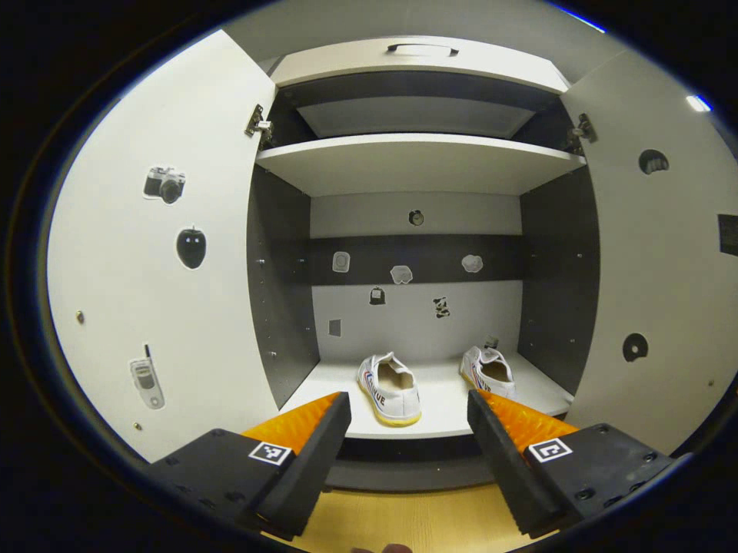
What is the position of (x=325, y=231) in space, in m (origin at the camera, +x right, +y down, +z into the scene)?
(-0.099, -0.113, 0.537)

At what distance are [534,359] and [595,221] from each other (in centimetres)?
34.4

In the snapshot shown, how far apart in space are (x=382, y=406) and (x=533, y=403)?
24.7cm

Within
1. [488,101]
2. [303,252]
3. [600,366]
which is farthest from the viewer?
[303,252]

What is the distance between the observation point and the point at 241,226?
0.268 metres

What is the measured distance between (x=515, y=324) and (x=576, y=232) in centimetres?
31.1

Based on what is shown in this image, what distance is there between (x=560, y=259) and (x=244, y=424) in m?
0.547

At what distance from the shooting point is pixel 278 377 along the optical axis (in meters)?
0.356

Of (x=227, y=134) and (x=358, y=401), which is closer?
(x=227, y=134)

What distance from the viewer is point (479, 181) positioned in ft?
1.327

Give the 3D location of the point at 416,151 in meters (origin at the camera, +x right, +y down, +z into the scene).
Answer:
(0.060, -0.201, 0.302)

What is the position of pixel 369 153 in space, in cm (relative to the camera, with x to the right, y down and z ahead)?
(-0.6, -19.9, 31.1)

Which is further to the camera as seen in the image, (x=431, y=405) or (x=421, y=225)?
(x=421, y=225)

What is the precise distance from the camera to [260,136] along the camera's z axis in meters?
0.272

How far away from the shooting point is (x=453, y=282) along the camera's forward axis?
512 millimetres

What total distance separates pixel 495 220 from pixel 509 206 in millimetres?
56

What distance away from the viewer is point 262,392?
27.6cm

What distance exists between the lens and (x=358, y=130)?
0.485 m

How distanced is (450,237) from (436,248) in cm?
4.2

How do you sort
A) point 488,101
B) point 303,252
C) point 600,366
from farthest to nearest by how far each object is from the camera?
point 303,252, point 488,101, point 600,366

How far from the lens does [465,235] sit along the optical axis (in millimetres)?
496

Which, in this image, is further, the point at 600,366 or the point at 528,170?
the point at 528,170

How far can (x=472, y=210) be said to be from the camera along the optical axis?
0.487 m
